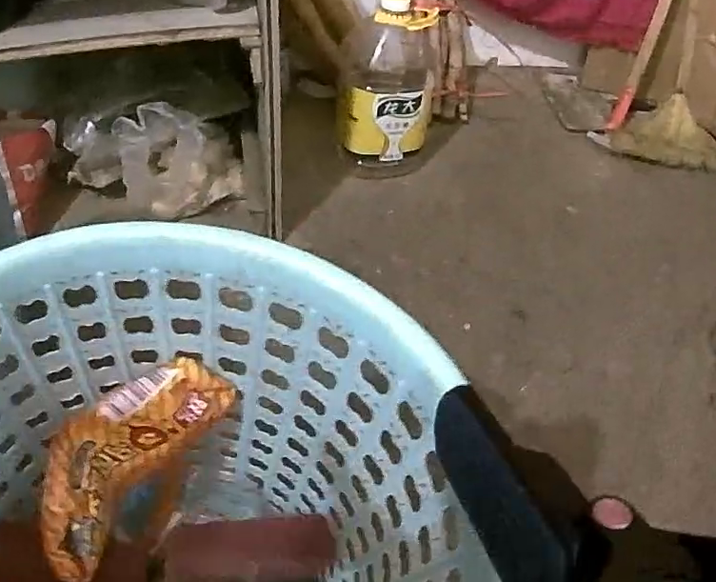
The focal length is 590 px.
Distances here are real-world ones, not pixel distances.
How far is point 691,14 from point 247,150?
1071mm

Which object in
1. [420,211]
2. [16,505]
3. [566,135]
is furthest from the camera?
[566,135]

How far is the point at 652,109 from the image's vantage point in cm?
123.8

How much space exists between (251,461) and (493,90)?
1161 millimetres

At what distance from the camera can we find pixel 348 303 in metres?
0.23

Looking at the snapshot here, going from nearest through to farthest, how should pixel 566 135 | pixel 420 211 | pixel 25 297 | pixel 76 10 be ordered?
pixel 25 297 < pixel 76 10 < pixel 420 211 < pixel 566 135

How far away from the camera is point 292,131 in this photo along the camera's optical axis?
1.09m

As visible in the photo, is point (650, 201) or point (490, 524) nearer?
point (490, 524)

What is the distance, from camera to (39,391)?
25.5 cm

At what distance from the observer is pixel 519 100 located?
1.28 metres

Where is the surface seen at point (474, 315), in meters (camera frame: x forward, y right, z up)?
(0.885, 0.179, -0.039)

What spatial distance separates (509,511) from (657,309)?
3.229 feet

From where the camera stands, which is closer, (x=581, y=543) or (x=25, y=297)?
(x=581, y=543)

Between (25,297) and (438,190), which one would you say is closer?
(25,297)

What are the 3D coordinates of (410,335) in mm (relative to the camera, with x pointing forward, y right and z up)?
(216, 20, -16)

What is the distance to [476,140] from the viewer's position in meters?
1.16

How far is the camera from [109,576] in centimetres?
25.7

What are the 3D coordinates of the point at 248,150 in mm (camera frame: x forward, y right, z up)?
(941, -179, 234)

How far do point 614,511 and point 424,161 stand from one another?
1053 millimetres

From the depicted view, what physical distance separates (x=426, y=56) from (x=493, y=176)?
0.911 ft

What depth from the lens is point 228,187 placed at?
0.93m

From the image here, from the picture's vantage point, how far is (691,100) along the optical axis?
120.8 centimetres

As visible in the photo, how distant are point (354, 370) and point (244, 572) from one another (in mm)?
142
